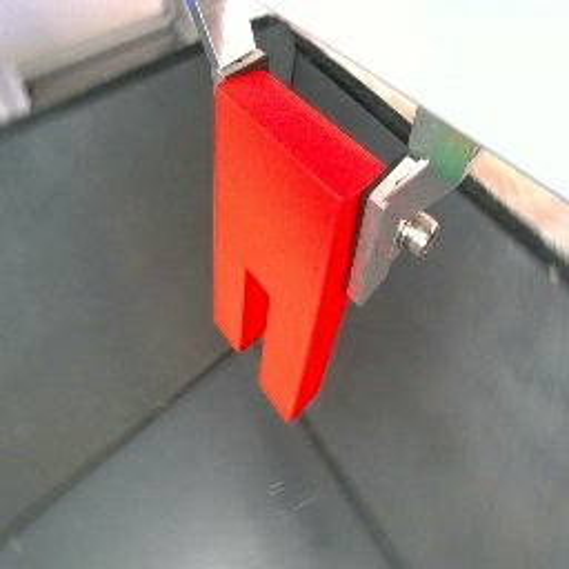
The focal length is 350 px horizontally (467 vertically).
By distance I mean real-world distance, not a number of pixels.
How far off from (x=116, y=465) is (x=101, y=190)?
0.185 metres

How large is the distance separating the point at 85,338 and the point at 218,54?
0.239 m

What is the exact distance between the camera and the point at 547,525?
0.233m

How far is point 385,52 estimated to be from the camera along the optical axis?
77mm

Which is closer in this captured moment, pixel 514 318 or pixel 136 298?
pixel 514 318

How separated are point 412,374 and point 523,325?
82mm

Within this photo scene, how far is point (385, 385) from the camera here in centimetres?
29.4

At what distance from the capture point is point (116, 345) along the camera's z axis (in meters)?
0.309

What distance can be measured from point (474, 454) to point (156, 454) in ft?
0.878

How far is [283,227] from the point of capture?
5.10 inches

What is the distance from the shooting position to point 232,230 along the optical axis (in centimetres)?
15.7

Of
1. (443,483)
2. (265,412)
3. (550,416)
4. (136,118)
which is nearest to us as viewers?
(550,416)

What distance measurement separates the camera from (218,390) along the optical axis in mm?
350

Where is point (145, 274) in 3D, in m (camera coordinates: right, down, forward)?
(-0.120, -0.009, 0.315)

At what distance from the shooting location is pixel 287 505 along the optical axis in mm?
306

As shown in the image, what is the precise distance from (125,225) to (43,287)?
0.243ft

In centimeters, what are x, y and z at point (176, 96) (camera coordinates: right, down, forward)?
(-9.1, -12.9, 31.3)

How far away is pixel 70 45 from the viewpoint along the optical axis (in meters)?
0.682

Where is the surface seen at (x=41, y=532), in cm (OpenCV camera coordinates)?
(-19.9, 15.5, 29.0)

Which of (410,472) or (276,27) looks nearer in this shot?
(410,472)

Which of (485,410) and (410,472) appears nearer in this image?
(485,410)

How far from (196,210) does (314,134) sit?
0.230 meters

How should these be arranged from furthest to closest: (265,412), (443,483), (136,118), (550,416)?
(265,412) > (136,118) > (443,483) > (550,416)
